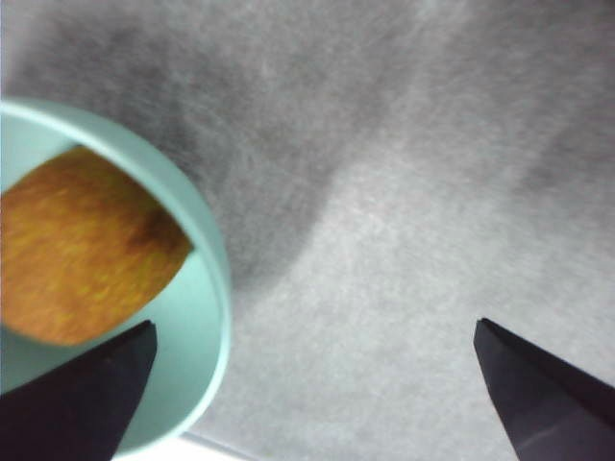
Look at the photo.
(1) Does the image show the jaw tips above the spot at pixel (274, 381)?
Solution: Yes.
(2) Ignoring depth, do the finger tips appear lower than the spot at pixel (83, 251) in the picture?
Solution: Yes.
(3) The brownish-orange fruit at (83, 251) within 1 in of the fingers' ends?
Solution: No.
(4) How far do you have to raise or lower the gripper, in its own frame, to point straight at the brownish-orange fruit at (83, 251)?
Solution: Up by 0.9 in.
